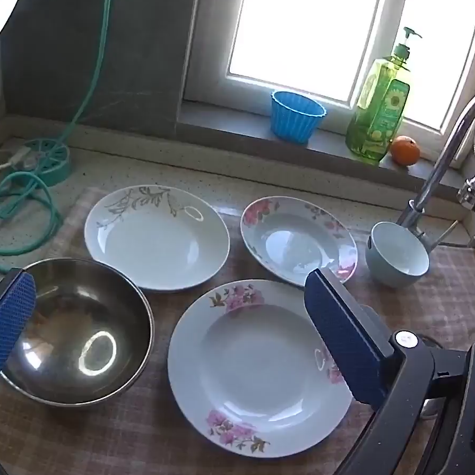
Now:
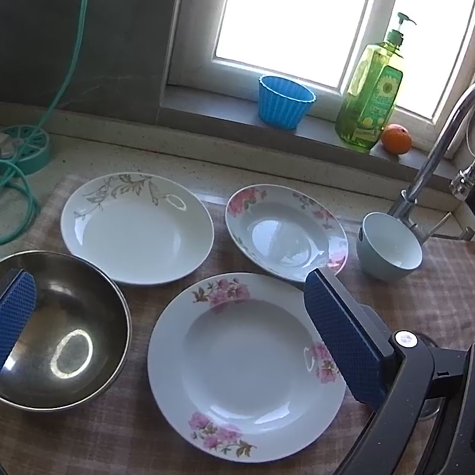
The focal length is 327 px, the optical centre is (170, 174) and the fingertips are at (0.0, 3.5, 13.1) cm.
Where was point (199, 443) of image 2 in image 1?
[216, 439]
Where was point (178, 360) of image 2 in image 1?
[196, 361]
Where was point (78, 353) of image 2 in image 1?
[103, 354]
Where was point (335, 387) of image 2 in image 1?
[343, 387]
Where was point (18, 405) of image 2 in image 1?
[44, 401]
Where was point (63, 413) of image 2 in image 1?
[87, 410]
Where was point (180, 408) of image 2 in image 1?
[198, 406]
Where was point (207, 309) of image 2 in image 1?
[223, 313]
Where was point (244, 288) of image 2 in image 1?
[259, 294]
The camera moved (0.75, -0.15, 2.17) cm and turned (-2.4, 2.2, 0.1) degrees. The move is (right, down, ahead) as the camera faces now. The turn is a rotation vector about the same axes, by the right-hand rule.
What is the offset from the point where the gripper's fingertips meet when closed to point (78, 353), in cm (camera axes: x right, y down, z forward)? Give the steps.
In image 1: (103, 354)
Lens distortion: too large to triangulate
Depth by eye ≈ 24.1 cm
Right of the camera ≈ -7.8 cm
Down from the camera ≈ 15.3 cm
From the fingertips = (right, down, depth) - fingertips = (-7.8, 15.3, 24.1) - (0.0, 3.5, 13.1) = (-7.8, 11.8, 11.0) cm
Between the fingers? no
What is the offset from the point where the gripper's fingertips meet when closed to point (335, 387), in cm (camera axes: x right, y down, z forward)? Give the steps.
In image 1: (343, 387)
Lens distortion: too large to triangulate
Depth by eye ≈ 23.8 cm
Right of the camera ≈ 16.1 cm
Down from the camera ≈ 20.8 cm
From the fingertips = (right, down, depth) - fingertips = (16.1, 20.8, 23.8) - (0.0, 3.5, 13.1) = (16.1, 17.3, 10.7) cm
Between the fingers? no
